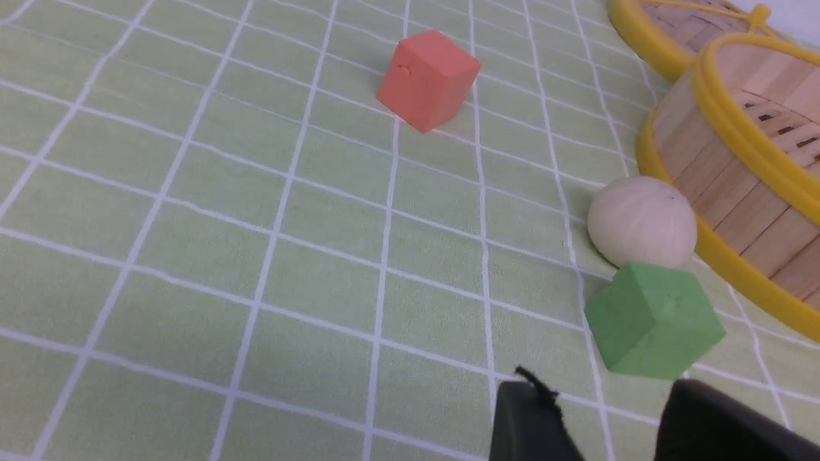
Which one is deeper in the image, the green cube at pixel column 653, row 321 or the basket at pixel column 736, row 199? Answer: basket
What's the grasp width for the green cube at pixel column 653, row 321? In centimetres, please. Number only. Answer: 5.3
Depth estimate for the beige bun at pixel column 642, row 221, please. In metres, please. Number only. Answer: 0.320
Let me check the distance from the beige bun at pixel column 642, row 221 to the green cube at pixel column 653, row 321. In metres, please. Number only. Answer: 0.069
